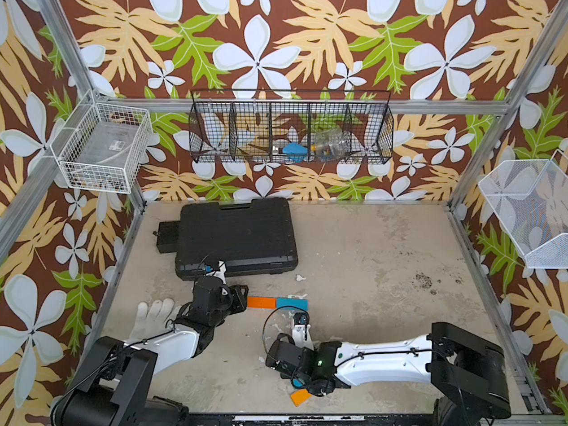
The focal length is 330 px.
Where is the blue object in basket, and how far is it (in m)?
(296, 152), 0.961 m
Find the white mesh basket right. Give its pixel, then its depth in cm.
(554, 218), 81.2 cm
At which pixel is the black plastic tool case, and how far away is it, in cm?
(258, 236), 103.2 cm
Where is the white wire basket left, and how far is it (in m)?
(102, 149), 0.864 m
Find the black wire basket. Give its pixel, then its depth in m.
(239, 125), 0.985 m
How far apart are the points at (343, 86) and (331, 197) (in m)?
0.441
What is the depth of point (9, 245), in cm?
61.7
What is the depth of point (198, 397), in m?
0.812
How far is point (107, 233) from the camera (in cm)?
105.2
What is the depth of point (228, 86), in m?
0.924
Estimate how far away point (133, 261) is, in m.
1.081
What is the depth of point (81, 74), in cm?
86.9
